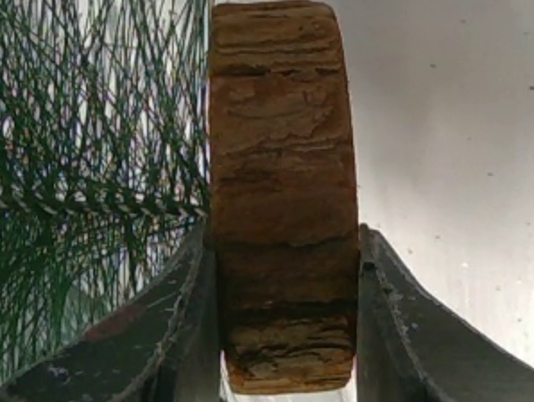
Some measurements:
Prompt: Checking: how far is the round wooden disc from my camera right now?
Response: 123 mm

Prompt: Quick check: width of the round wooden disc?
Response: 25 mm

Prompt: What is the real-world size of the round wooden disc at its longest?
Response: 77 mm

